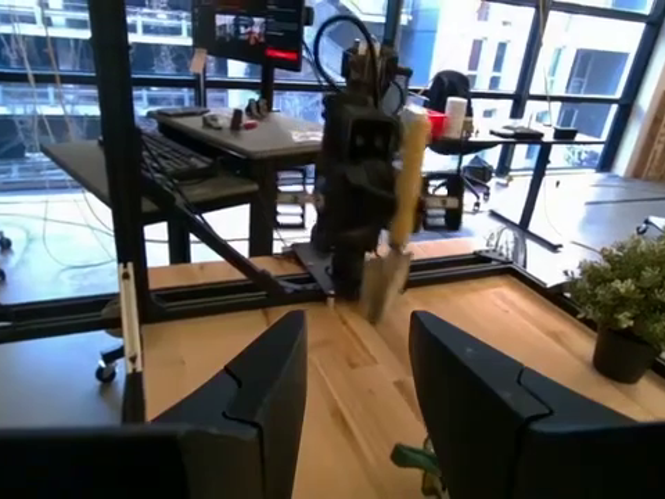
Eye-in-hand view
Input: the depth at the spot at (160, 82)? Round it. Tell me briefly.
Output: The camera sees the spot at (160, 82) at a depth of 11 feet.
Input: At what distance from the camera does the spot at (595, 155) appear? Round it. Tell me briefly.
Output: The spot at (595, 155) appears at a camera distance of 17 feet.
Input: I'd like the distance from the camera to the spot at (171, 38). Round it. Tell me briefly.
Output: Along the camera's viewing axis, the spot at (171, 38) is 11 feet out.
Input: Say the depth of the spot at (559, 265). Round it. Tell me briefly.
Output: The distance from the camera to the spot at (559, 265) is 10 feet.
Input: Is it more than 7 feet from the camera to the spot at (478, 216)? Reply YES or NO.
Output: YES
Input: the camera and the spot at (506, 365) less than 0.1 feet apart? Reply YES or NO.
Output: NO
